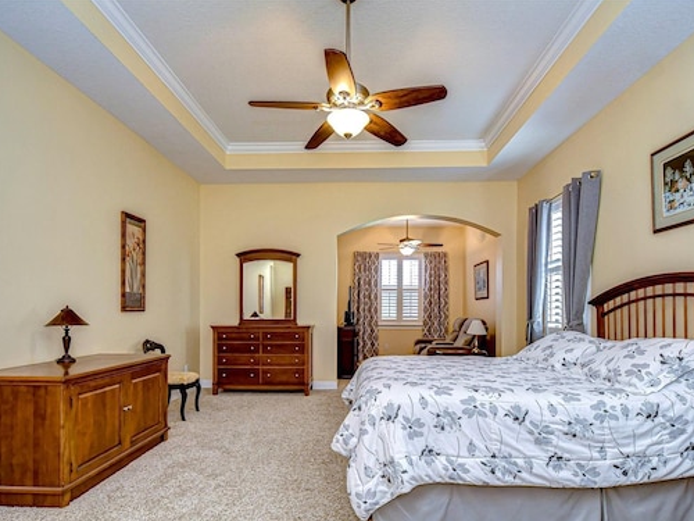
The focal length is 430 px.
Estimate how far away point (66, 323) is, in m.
2.941
